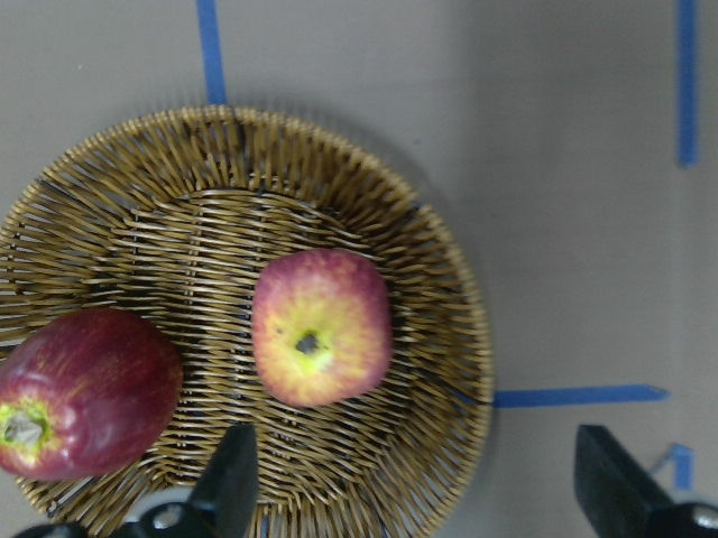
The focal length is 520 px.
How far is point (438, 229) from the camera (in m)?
0.24
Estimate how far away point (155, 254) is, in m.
0.28
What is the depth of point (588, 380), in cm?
29.6
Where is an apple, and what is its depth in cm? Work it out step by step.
Location: (320, 303)
Endpoints: (315, 249), (328, 404)
Size in the image = sqrt((328 - 315)^2 + (404 - 249)^2) = 156 px
True size: about 7.2 cm
Distance from the camera = focal length * true size / size in the image = 520 * 7.2 / 156 = 24.0 cm
